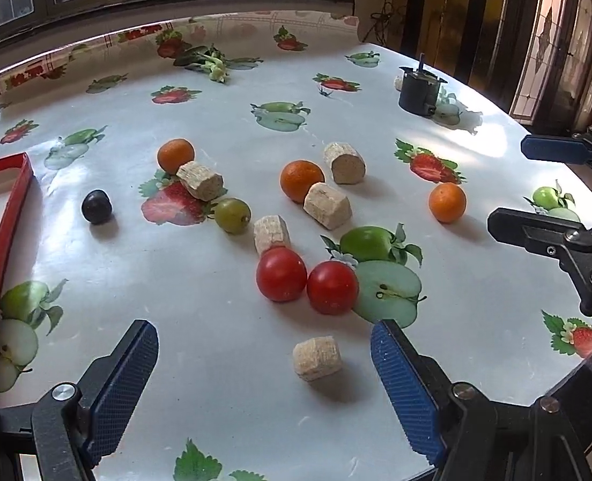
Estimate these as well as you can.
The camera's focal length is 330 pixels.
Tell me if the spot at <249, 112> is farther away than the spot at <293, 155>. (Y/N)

Y

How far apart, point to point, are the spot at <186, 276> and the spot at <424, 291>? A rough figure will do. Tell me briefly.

~165 mm

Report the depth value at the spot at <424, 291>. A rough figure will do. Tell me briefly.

Roughly 222 mm from the viewpoint.

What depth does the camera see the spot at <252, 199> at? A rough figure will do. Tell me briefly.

Close to 275 mm.

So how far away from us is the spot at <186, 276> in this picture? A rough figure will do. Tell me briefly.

Its depth is about 210 mm.

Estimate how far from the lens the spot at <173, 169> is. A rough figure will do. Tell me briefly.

Around 281 mm.

